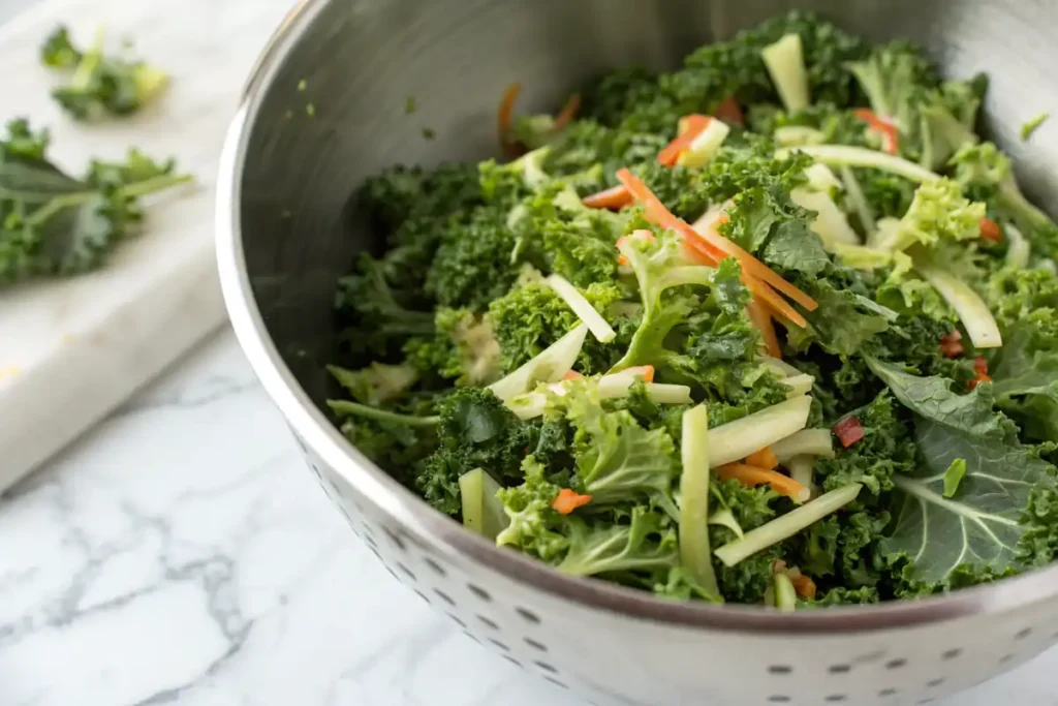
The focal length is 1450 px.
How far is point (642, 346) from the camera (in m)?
0.39
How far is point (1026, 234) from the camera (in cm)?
45.1
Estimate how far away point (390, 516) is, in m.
0.34
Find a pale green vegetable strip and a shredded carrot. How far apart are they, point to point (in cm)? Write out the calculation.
Pale green vegetable strip: at (696, 499), depth ≈ 36.1 cm
Shredded carrot: at (756, 266), depth ≈ 39.1 cm
Offset across the image ≈ 6.3 cm
Depth offset = 39.1 − 36.1 = 3.0 cm
Total distance = √(offset across the image² + depth offset²) = √(6.3² + 3.0²) = 7.0 cm
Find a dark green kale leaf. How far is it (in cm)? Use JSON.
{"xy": [99, 79], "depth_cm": 54.3}
